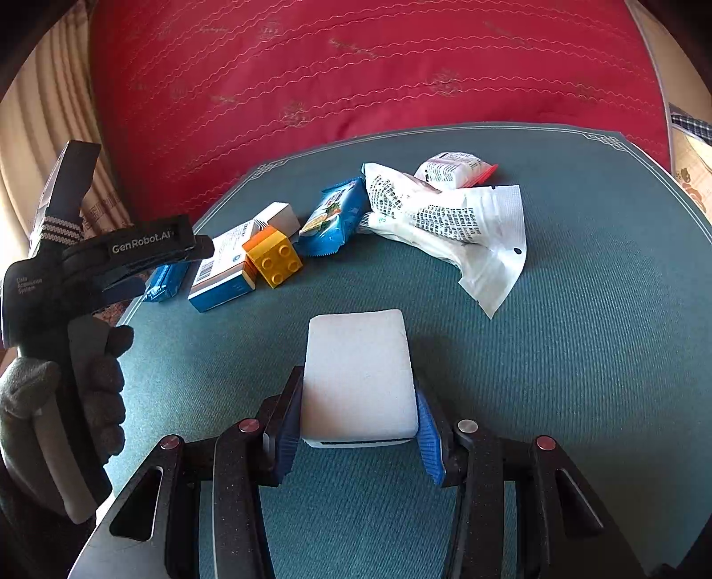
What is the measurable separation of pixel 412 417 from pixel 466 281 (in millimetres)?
82

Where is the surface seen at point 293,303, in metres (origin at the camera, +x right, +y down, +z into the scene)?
(-0.046, 0.001, 0.198)

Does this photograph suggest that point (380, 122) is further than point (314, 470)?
Yes

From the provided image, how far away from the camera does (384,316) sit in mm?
125

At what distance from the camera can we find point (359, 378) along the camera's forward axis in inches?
4.24

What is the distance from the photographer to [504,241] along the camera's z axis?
0.14 m

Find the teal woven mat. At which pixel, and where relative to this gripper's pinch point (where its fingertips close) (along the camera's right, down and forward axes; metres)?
[577, 356], offset (0.114, -0.008, -0.023)

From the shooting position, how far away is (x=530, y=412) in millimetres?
101

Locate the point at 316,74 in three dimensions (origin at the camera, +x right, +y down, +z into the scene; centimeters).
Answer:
(-8.3, -47.2, 41.9)

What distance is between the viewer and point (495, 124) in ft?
1.14

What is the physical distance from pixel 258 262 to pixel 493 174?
24.4cm

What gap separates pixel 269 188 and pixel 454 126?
1.080 ft

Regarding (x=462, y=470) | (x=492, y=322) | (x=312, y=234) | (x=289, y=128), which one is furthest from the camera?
(x=289, y=128)

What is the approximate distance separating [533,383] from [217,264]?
10.37 inches

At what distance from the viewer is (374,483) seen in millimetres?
103

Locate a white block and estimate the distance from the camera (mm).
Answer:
(359, 376), 108 mm

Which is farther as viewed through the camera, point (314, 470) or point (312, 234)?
point (312, 234)

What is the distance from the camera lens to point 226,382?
16.7cm

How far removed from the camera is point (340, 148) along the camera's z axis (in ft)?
1.42
